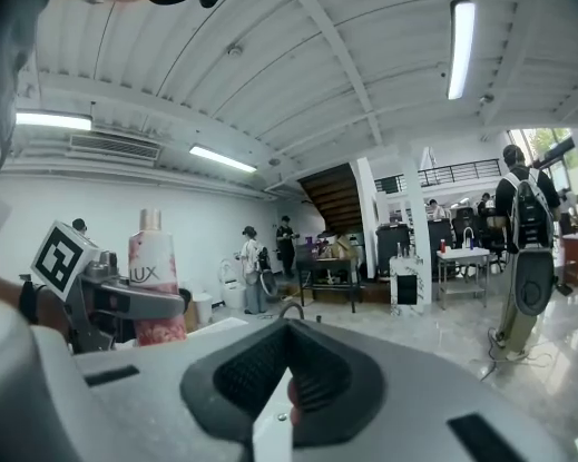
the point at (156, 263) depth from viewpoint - 0.18 metres
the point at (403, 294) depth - 1.98 metres
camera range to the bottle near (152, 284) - 0.16 metres
